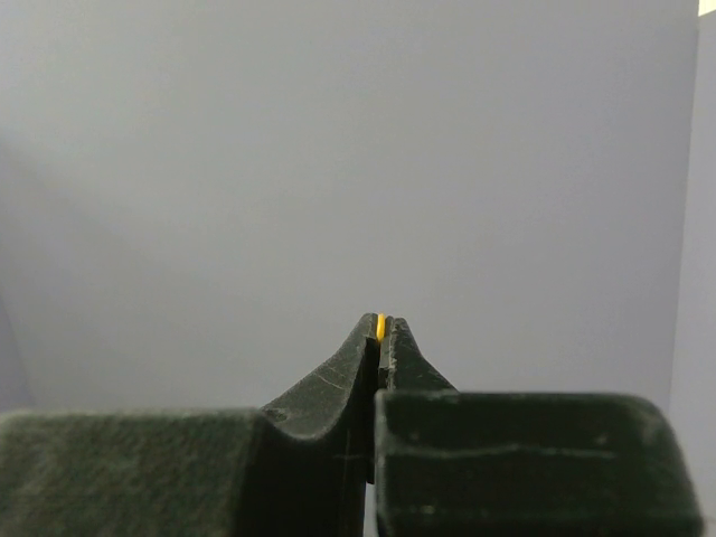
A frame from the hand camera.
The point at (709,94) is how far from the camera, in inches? about 22.2 inches
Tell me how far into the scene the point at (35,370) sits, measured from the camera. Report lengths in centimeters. about 102.4 centimeters
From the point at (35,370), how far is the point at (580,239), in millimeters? about 1054 millimeters
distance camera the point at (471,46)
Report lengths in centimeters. about 65.8 centimeters
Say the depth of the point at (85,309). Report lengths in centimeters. about 95.2 centimeters
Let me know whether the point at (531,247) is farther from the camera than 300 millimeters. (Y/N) Y
